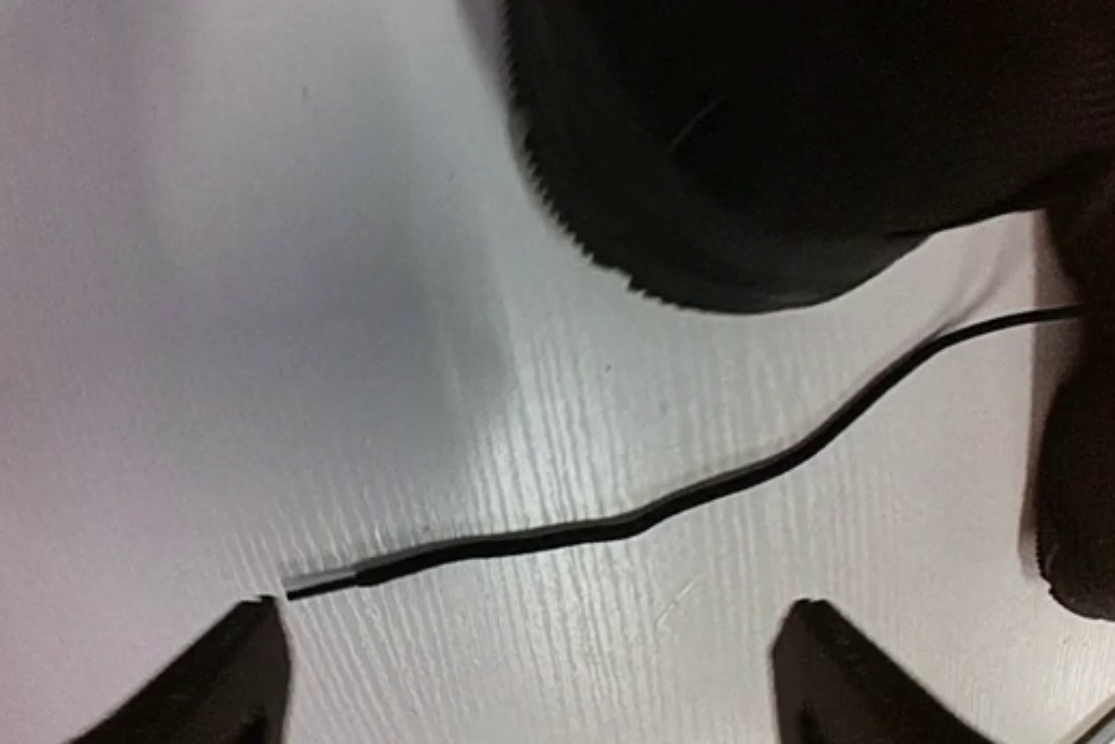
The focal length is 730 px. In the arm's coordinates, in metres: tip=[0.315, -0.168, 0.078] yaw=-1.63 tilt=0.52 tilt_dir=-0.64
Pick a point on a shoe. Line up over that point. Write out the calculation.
Shoe: pixel (809, 48)
Going straight down, the gripper lands at: (446, 482)
Error right in the image ≈ 0.034 m
Error up in the image ≈ 0.082 m
Image right, in the arm's axes = (cos(yaw), sin(yaw)) = (cos(-1.63), sin(-1.63)) = (-0.059, -0.998)
Image up, in the arm's axes = (-sin(yaw), cos(yaw)) = (0.998, -0.059)
Move = error right × image right + error up × image up = 0.034 × (-0.059, -0.998) + 0.082 × (0.998, -0.059) = (0.080, -0.039) m
Target = tip + move = (0.315, -0.168) + (0.080, -0.039) = (0.395, -0.207) m
Length of the move = √(0.080² + (-0.039)²) = 0.089 m
Lined up before moving (within 0.02 m)? 0.089 ≥ 0.02, so no
